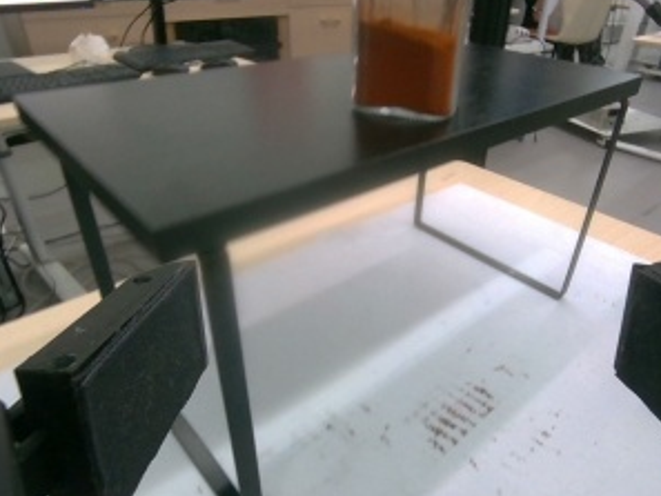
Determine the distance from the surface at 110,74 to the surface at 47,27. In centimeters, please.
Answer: 110 centimeters.
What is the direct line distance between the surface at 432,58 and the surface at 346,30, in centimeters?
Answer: 296 centimeters.
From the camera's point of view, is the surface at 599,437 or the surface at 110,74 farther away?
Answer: The surface at 110,74.
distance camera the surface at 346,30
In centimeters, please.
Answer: 293 centimeters.
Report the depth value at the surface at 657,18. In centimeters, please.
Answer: 238 centimeters.
